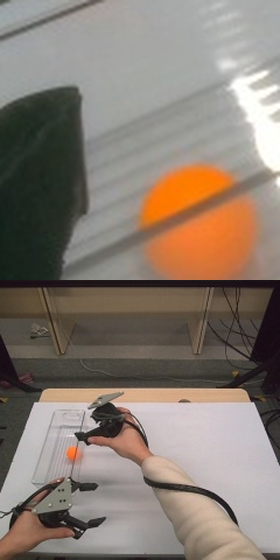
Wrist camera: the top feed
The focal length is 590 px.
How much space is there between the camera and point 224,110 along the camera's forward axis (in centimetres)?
26.2

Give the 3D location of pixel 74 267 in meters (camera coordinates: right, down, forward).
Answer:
(-0.015, 0.032, 0.159)

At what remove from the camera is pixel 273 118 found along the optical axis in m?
0.25

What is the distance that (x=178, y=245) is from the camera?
16.5 centimetres

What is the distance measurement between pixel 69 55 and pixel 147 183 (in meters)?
0.06

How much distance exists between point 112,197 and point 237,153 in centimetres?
5.4

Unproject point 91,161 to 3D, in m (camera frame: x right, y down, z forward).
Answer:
(-0.020, 0.009, 0.264)

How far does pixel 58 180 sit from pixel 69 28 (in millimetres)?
140

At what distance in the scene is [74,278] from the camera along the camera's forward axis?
6.41 inches

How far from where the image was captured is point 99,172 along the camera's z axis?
260 millimetres

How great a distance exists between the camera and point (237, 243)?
178mm

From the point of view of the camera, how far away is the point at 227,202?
15.6 cm

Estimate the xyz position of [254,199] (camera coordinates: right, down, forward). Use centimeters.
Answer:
(3.1, 1.6, 16.1)

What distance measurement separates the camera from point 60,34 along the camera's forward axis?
0.22 m

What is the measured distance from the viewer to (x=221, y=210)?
0.16 m
